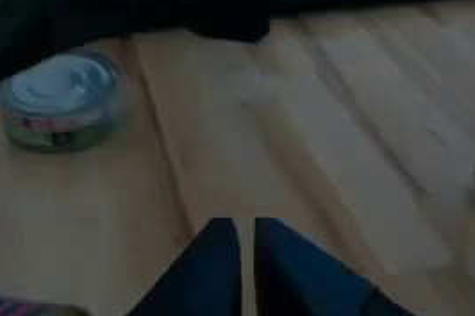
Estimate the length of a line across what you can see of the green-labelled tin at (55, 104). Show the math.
Physical size ~ 7.6 cm
Opposite edges: (3, 118), (116, 90)
Size in pixels = sqrt((116 - 3)**2 + (118 - 90)**2) = 116 px
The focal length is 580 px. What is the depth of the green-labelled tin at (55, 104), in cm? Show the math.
Distance from the camera = focal length * physical size / size in pixels = 580 * 7.6 / 116 = 38.0 cm
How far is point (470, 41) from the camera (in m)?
0.512
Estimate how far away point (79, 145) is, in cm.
38.8
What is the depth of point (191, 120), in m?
0.418
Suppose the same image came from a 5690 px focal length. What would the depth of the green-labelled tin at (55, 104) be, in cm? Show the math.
Distance from the camera = focal length * physical size / size in pixels = 5690 * 7.6 / 116 = 372.8 cm
